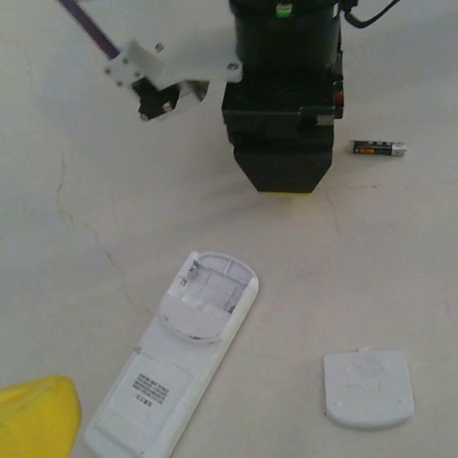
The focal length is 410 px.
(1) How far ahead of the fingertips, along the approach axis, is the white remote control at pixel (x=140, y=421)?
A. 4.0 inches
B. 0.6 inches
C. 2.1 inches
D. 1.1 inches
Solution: A. 4.0 inches
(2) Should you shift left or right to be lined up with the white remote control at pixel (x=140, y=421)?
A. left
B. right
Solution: A. left
